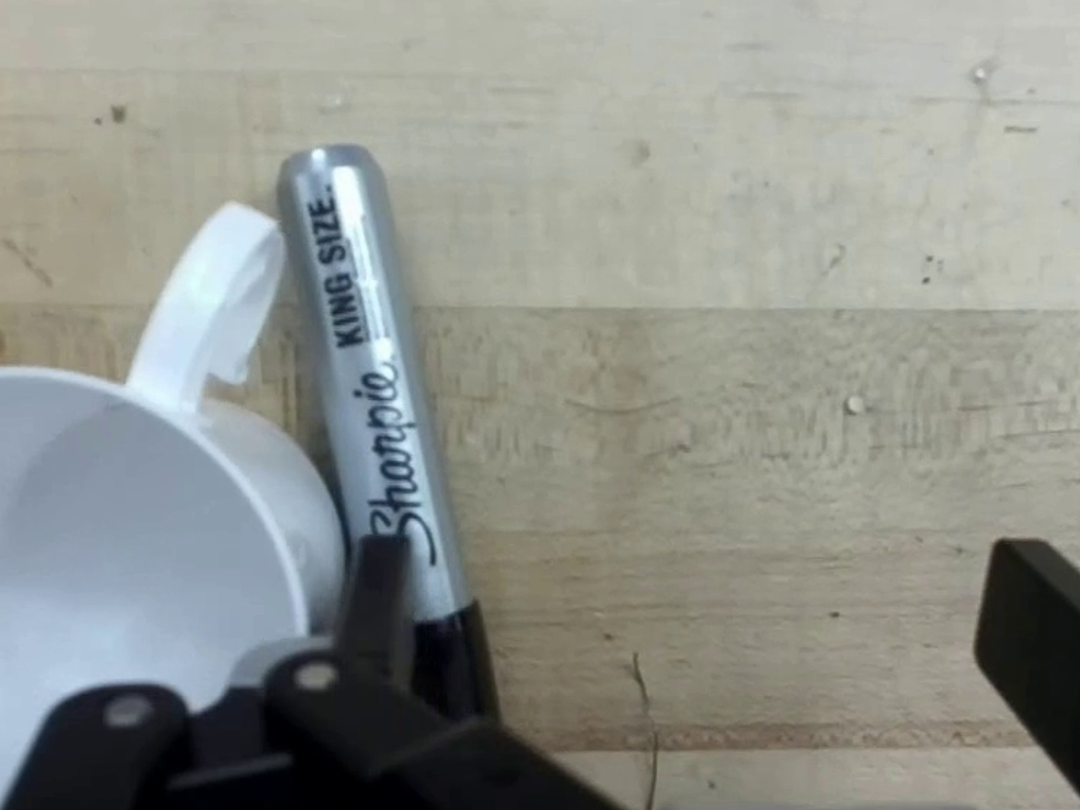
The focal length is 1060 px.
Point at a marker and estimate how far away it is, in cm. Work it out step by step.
Location: (390, 400)
Edge pixels: (328, 449), (434, 426)
Apparent size = sqrt((434 - 328)^2 + (449 - 426)^2) = 108 px
Physical size: about 2.0 cm
Depth = focal length * physical size / apparent size = 1060 * 2.0 / 108 = 19.6 cm
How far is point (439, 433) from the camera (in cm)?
21.7
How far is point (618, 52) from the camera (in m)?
0.213
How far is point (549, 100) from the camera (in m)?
0.213
